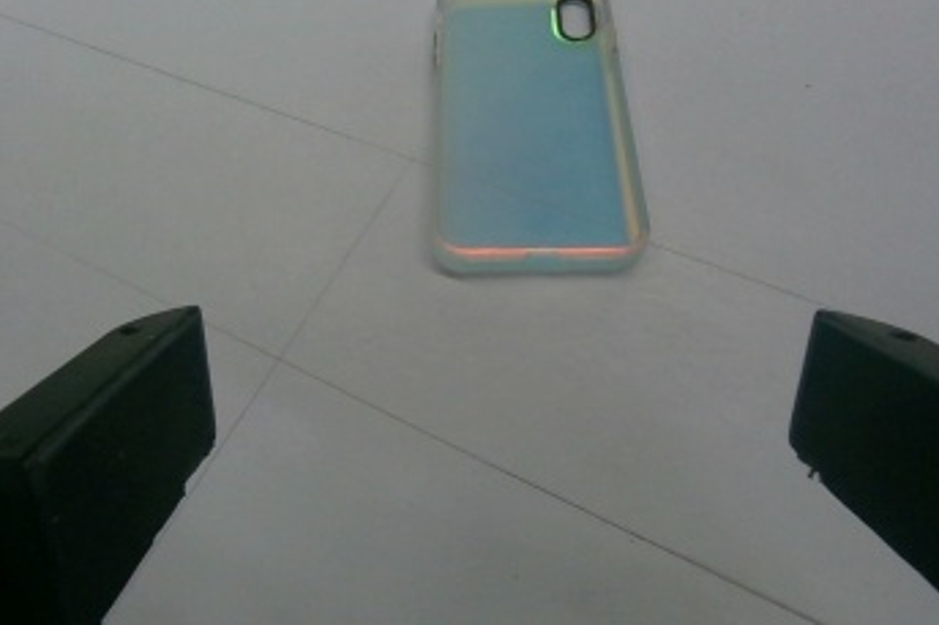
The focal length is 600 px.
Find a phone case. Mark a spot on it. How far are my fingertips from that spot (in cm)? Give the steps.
Where the fingertips would meet: pixel (490, 331), depth ≈ 11.2 cm
Phone case: pixel (539, 184), depth ≈ 22.3 cm
Ahead = object depth − fingertip depth = 22.3 − 11.2 = 11.1 cm
Right of the fingertips ≈ 2.7 cm
Down from the fingertips ≈ -4.9 cm
Straight-line distance = √(ahead² + right² + down²) = √(11.1² + 2.7² + (-4.9)²) = 12.4 cm
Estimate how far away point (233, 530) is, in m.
0.175
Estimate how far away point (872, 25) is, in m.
0.247
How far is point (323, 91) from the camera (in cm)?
25.4
